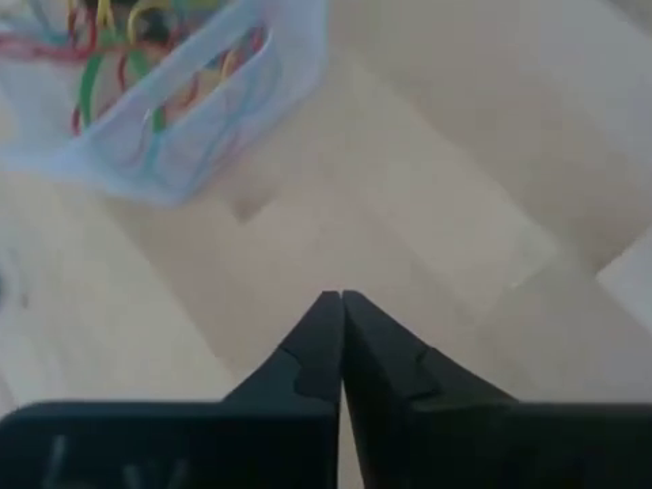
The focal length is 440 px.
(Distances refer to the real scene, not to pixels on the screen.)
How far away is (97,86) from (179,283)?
118 millimetres

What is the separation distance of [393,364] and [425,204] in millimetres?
135

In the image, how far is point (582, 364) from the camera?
17.5 centimetres

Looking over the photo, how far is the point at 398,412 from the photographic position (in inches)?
2.59

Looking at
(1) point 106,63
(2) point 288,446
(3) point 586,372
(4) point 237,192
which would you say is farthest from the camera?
(1) point 106,63

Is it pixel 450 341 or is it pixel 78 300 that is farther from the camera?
pixel 78 300

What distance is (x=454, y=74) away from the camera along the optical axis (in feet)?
0.675

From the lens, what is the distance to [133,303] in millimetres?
205

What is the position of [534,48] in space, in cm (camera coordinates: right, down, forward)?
(9.3, -8.8, 20.3)

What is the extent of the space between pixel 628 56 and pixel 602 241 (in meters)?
0.083

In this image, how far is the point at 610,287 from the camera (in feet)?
0.587

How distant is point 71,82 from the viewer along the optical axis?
23.5cm

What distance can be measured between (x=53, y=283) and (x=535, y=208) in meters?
0.227

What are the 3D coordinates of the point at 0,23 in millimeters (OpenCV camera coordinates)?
(-193, -131, 251)

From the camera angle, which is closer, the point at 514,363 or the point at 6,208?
the point at 514,363

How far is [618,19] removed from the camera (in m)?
0.200

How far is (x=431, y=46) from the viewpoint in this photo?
0.689 feet

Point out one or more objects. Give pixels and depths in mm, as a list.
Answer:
- bin (159,95): 140 mm
